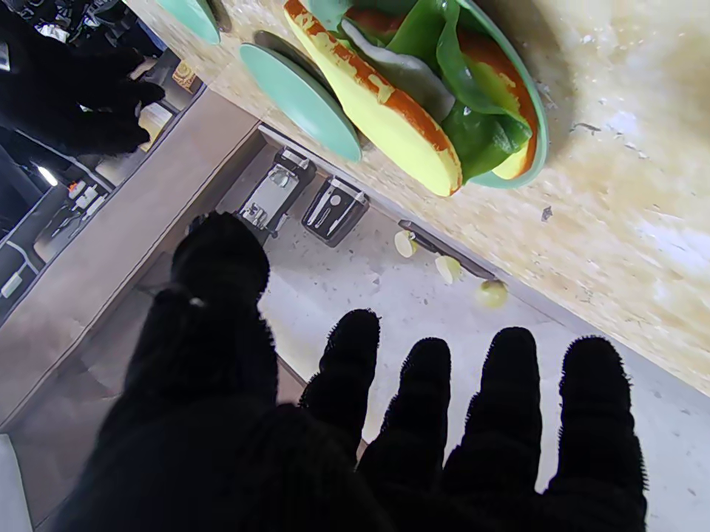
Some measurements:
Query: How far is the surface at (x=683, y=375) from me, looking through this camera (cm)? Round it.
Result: about 41 centimetres
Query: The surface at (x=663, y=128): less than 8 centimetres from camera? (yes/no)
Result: no
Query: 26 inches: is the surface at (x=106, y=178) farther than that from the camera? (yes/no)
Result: yes
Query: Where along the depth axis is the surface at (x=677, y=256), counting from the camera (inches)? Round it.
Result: about 10 inches
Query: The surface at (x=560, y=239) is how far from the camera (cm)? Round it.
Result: about 35 centimetres
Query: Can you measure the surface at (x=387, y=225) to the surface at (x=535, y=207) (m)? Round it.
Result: about 0.38 metres
